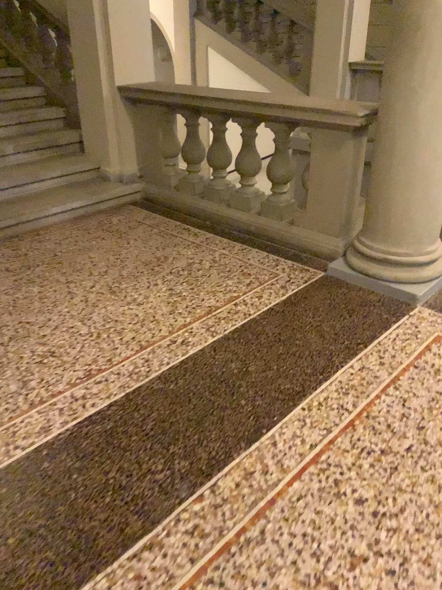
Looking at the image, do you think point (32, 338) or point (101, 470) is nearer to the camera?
point (101, 470)

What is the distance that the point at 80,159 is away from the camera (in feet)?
13.4

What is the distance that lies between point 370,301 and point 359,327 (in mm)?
263

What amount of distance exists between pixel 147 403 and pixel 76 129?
3269 millimetres

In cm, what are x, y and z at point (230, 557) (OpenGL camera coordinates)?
(3, -72, -132)

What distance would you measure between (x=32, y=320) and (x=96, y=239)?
1.05 m

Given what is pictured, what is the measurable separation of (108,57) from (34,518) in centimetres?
323

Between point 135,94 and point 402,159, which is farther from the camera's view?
point 135,94

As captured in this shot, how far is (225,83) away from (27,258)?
1.74 metres

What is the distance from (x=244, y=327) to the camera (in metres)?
2.34

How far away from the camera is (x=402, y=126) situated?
7.50ft

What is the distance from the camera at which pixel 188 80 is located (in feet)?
11.4

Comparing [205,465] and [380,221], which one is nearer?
[205,465]

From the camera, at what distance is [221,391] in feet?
6.36

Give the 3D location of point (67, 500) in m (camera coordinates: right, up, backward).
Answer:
(-0.46, -0.64, -1.49)

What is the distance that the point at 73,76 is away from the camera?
390 centimetres

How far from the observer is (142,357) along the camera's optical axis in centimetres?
213

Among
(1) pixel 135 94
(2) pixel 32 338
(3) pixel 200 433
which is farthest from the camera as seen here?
(1) pixel 135 94

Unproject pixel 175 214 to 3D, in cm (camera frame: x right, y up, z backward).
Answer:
(-34, 56, -373)

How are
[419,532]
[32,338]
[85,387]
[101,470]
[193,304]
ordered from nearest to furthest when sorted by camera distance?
[419,532] < [101,470] < [85,387] < [32,338] < [193,304]

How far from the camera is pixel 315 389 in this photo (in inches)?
76.6

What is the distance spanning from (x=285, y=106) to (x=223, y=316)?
124cm

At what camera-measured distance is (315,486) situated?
1.53 metres
